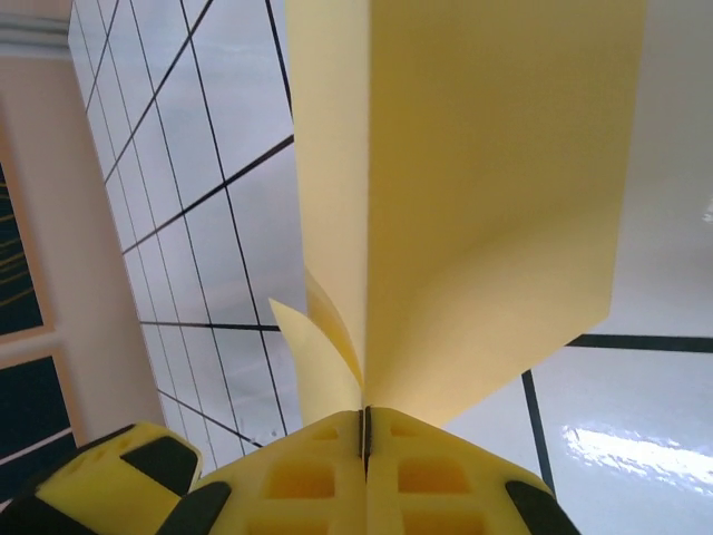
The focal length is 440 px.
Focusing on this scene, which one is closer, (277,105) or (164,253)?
(277,105)

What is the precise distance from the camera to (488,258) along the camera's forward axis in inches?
4.46

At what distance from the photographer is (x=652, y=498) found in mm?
121

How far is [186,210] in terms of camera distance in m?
0.37

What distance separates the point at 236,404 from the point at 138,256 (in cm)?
27.0

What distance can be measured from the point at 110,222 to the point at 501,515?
2.303ft

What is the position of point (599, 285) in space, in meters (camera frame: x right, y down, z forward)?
(0.066, 0.004, 0.117)

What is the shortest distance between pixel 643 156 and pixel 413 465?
91 millimetres

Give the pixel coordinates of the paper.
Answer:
(479, 190)

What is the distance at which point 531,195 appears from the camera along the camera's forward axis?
11.0 cm

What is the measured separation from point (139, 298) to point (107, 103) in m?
0.25

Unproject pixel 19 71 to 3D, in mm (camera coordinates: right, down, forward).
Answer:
(-463, -276, 600)

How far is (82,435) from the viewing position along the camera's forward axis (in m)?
0.61

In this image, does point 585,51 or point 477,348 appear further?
point 477,348

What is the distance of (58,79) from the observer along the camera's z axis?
621 millimetres

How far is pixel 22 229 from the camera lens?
0.59 m

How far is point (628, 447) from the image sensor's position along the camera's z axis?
4.83 inches

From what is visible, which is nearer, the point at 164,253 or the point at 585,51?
the point at 585,51
